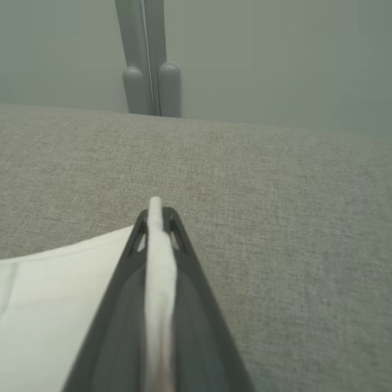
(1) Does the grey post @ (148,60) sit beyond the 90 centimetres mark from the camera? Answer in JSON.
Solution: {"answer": false}
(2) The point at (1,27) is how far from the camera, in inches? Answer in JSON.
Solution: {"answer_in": 16.1}
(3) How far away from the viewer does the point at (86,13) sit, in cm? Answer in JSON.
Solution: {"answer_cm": 39.2}
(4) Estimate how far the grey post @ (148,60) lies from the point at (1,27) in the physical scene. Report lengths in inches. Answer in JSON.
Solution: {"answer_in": 10.4}
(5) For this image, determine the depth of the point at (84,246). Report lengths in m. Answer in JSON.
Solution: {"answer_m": 0.126}
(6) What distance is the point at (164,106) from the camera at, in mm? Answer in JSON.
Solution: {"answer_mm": 532}
